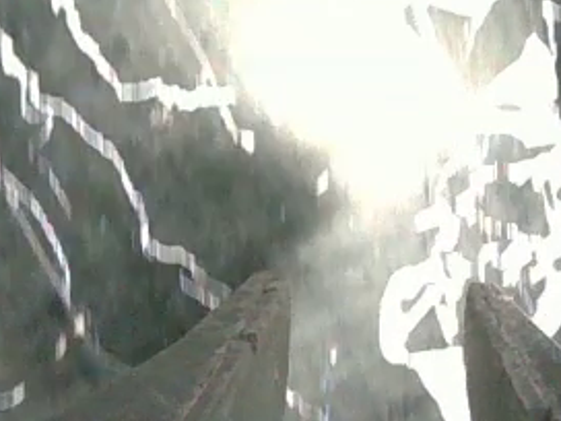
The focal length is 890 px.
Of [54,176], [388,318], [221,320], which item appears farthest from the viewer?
[388,318]

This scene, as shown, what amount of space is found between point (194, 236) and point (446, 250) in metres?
0.06

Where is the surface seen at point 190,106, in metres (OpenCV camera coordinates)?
(-0.016, -0.020, 0.170)

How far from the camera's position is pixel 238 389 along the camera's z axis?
104 mm

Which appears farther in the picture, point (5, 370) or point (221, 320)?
point (5, 370)

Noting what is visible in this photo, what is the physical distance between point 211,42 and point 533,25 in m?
0.07

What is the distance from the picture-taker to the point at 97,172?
6.67 inches

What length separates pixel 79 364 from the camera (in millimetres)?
180

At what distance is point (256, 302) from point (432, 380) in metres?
0.09

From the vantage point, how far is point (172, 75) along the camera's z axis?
16.7 cm

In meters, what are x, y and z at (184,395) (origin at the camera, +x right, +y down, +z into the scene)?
(-0.010, 0.019, 0.095)

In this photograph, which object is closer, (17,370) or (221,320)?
(221,320)

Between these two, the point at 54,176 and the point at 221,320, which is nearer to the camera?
the point at 221,320

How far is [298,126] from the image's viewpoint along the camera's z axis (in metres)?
0.18

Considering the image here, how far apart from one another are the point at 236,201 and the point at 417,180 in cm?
3.9

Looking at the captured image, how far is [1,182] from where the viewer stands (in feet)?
0.54

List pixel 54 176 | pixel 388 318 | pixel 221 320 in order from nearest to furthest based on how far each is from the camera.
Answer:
pixel 221 320 → pixel 54 176 → pixel 388 318

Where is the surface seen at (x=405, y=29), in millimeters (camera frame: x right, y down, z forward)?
(25, -36, 176)

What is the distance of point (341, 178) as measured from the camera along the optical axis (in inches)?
7.16

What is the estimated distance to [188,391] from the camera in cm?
9.5

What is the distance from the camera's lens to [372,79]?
0.18 metres

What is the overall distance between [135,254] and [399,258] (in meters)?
0.06

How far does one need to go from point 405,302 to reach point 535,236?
3.4 cm
